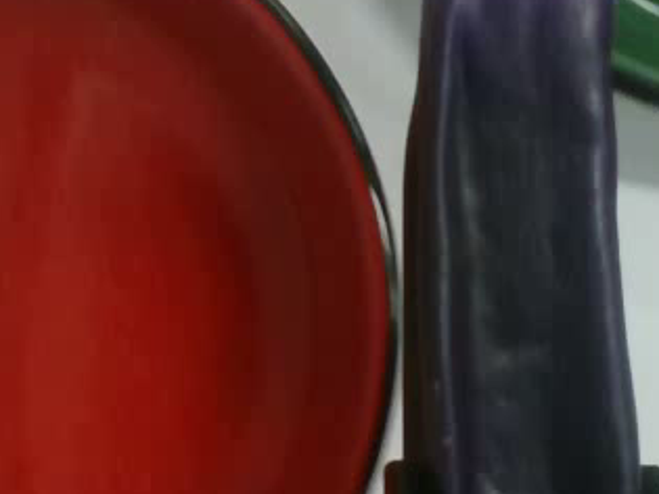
**Distance from camera to the red plate at (28, 329) minus distance to the eggplant at (526, 285): what is it? Round it.**
6 inches

**Distance from camera to the spot at pixel (44, 68) minus distance to the spot at pixel (436, 124): what is it? Round it.**
6 inches

**Need to know the nearer one: the spot at pixel (530, 80) or the spot at pixel (13, 218).**
the spot at pixel (530, 80)

**Measure the eggplant at (526, 285) to the red plate at (28, 329), straight line. Round it.**
7 inches

**how far away is the spot at pixel (385, 315) from the camera in this shot
Round it.**
12 inches

